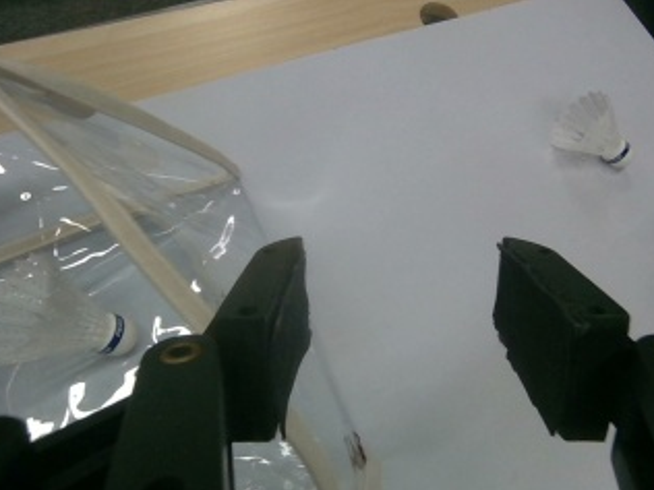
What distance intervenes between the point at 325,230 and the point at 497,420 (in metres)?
0.203

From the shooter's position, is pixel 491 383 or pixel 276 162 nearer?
pixel 491 383

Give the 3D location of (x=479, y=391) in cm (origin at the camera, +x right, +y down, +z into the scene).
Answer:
(12.1, 11.6, 34.6)

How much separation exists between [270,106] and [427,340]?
24.2cm

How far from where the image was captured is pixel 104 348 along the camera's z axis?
0.308m

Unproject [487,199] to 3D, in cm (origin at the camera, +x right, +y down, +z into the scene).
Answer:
(15.0, -4.2, 40.8)

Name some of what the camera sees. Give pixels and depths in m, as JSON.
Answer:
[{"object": "shuttlecock", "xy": [40, 325], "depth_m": 0.311}]

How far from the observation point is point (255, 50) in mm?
432

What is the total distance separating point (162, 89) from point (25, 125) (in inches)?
10.05

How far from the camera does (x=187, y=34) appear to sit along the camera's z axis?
1.410ft

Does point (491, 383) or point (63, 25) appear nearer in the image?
point (491, 383)

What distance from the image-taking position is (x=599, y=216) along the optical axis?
0.424 m

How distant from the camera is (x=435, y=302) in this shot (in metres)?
0.366

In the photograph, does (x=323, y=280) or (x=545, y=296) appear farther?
(x=323, y=280)

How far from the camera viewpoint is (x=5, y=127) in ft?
1.191

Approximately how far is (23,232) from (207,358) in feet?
1.088

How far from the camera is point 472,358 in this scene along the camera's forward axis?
0.354 metres

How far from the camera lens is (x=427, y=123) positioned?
16.78 inches
